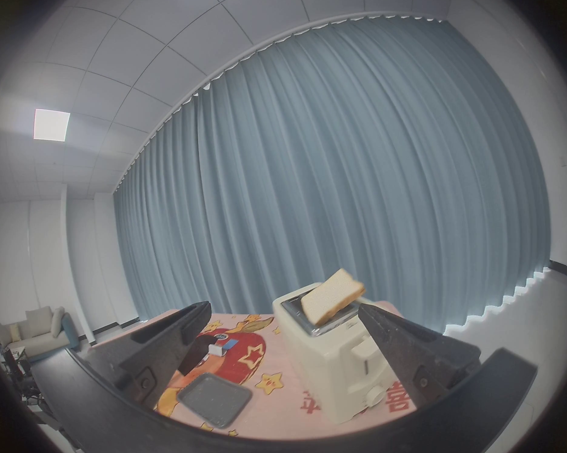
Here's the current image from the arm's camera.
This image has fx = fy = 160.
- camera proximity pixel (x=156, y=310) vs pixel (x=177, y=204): pixel (x=177, y=204)
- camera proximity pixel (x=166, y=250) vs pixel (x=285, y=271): pixel (x=285, y=271)
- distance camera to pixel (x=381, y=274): 87cm
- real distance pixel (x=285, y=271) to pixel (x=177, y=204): 129cm
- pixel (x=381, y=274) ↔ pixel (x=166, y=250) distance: 213cm
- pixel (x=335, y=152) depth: 92cm
